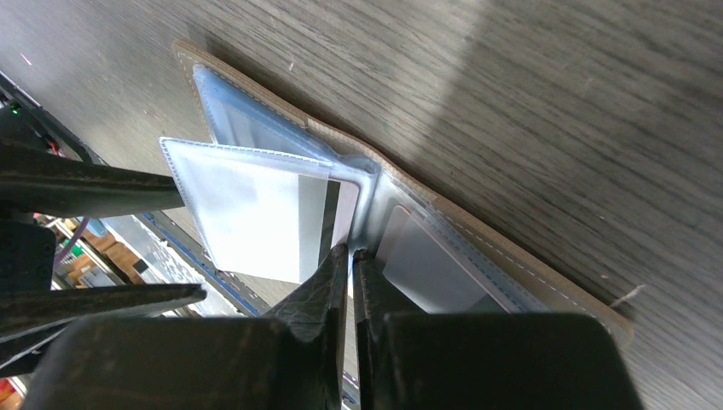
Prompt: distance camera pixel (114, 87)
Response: 8.4 inches.

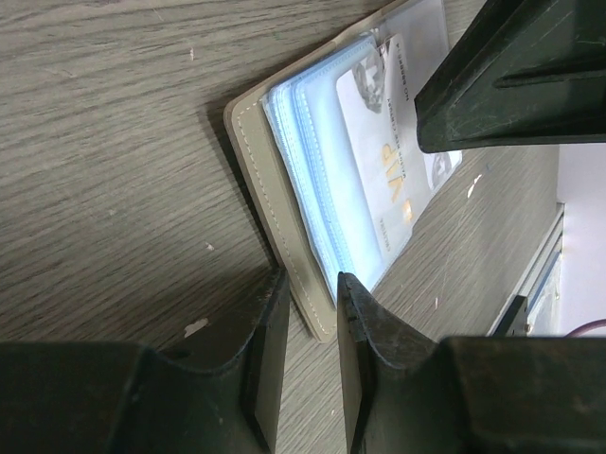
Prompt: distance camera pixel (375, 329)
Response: 3.5 inches.

